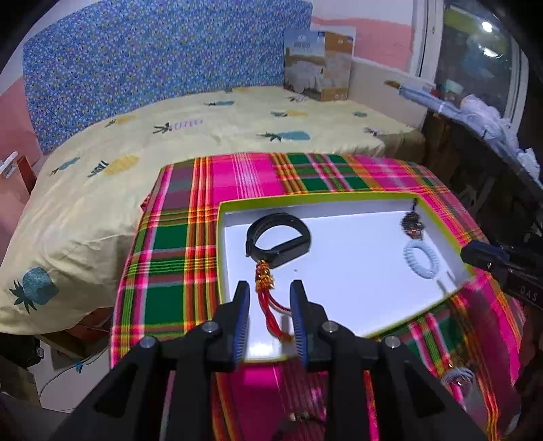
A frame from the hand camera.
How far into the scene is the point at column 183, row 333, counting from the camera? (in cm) 14.2cm
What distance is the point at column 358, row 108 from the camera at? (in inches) 43.6in
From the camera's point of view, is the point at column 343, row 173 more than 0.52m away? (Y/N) N
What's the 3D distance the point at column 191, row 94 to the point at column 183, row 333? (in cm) 132.4cm
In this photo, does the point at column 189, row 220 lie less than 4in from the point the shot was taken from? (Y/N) N
